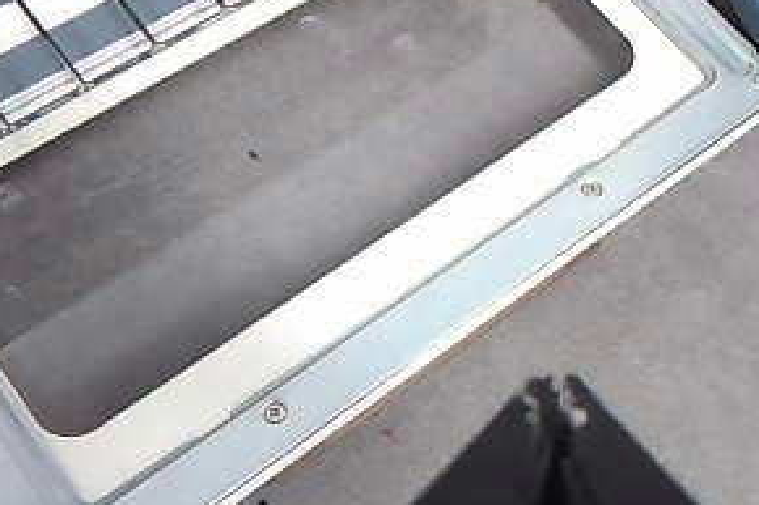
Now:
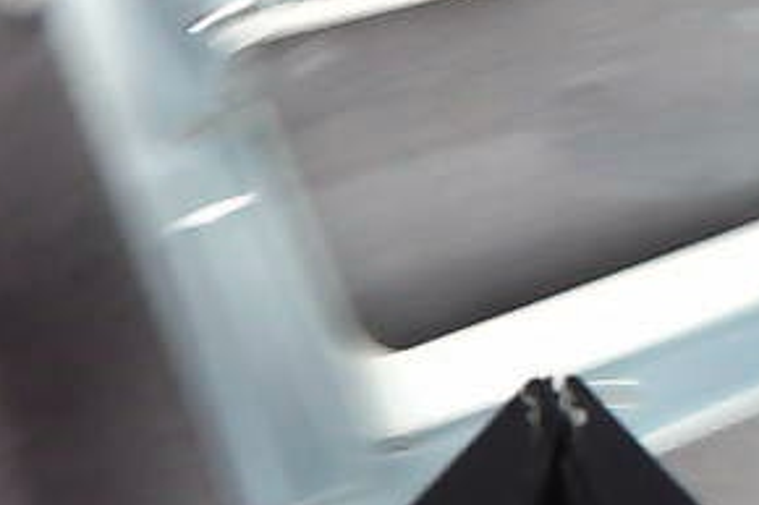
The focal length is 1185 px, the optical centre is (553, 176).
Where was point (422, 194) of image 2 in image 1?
[113, 288]
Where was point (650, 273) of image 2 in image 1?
[282, 309]
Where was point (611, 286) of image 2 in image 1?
[250, 329]
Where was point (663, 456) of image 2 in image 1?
[353, 441]
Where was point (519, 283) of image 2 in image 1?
[209, 338]
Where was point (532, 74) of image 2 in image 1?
[191, 159]
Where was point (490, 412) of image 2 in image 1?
[163, 458]
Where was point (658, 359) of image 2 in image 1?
[295, 377]
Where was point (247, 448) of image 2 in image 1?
out of view
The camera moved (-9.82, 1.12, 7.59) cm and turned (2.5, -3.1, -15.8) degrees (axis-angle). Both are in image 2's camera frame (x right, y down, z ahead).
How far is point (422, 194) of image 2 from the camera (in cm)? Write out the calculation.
Same point in image 1: (113, 288)
Lens distortion: small
Without the rotation = (113, 288) rotated by (-2.5, 3.1, 15.8) degrees = (162, 223)
Parallax in x = 162 - 422 = -260 px
Pixels from centre = 162 - 553 = -391 px
Depth = (focal length * move right - pixels from centre * move ahead) / parallax = (1185 * (-9.82) - (-391) * 7.59) / (-260) = (-11636.7 - (-2967.69)) / (-260) = -8669.01 / (-260) = 33.3 cm
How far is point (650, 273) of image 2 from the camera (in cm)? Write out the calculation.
Same point in image 1: (282, 309)
Lens distortion: small
Without the rotation = (282, 309) rotated by (-2.5, 3.1, 15.8) degrees = (314, 289)
Parallax in x = 314 - 650 = -336 px
Pixels from centre = 314 - 553 = -239 px
Depth = (focal length * move right - pixels from centre * move ahead) / parallax = (1185 * (-9.82) - (-239) * 7.59) / (-336) = (-11636.7 - (-1814.01)) / (-336) = -9822.69 / (-336) = 29.2 cm
